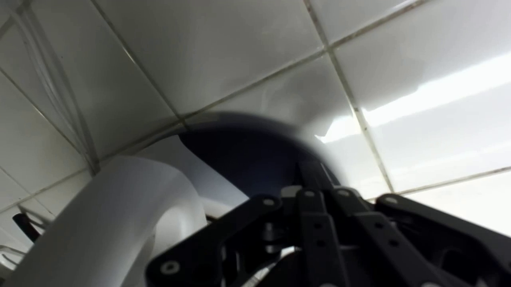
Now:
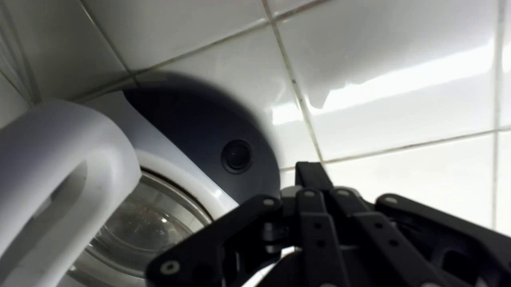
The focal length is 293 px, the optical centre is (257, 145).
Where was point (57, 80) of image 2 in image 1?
[110, 130]
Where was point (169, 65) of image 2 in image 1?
[219, 106]
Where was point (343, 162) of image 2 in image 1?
[418, 192]
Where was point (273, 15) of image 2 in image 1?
[329, 42]
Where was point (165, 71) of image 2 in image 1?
[216, 112]
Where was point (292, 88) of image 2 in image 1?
[354, 116]
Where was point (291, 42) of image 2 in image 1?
[351, 68]
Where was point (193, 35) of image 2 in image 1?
[244, 73]
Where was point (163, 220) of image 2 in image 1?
hidden
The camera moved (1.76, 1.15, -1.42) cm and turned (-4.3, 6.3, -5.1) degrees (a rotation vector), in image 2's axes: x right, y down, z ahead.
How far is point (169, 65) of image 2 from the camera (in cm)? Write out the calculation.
Match in image 1: (219, 106)
Lens distortion: small
Without the rotation = (219, 106) rotated by (4.3, -6.3, 5.1) degrees = (190, 78)
Shift in x = 190 - 169 = 21 px
Pixels from centre = 190 - 257 = -67 px
Depth = (focal length × move right - pixels from centre × move ahead) / shift = (293 × 1.76 - (-67) × (-1.42)) / 21 = (515.68 - 95.14) / 21 = 420.54 / 21 = 20.0 cm
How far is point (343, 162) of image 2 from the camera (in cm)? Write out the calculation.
Match in image 1: (418, 192)
Lens distortion: small
Without the rotation = (418, 192) rotated by (4.3, -6.3, 5.1) degrees = (373, 180)
Shift in x = 373 - 343 = 30 px
Pixels from centre = 373 - 257 = 116 px
Depth = (focal length × move right - pixels from centre × move ahead) / shift = (293 × 1.76 - 116 × (-1.42)) / 30 = (515.68 - (-164.72)) / 30 = 680.4 / 30 = 22.7 cm
